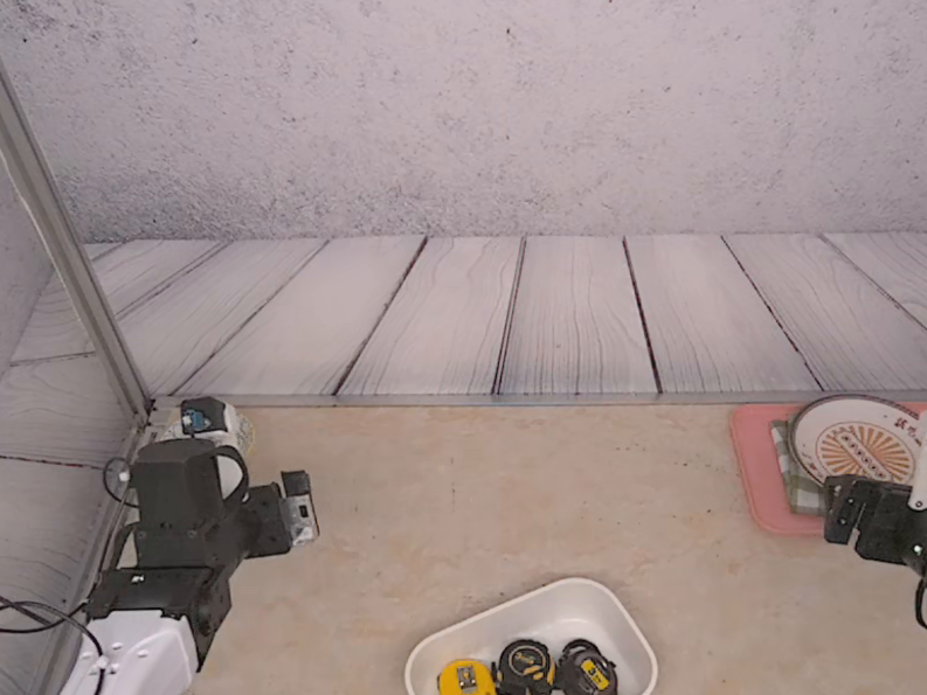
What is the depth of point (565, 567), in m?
1.07
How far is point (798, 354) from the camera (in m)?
1.23
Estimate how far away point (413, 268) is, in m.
1.12
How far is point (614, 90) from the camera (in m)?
0.95
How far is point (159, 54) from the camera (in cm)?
91.6
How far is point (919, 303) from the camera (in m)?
1.16
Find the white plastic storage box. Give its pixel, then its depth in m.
(578, 609), 0.968 m
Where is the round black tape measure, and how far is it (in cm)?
(526, 669), 93.0 cm
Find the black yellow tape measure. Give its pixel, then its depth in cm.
(588, 681), 91.8 cm
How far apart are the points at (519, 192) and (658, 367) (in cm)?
33.4
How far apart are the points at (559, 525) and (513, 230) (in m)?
0.37
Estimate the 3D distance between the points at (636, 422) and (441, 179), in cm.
42.1
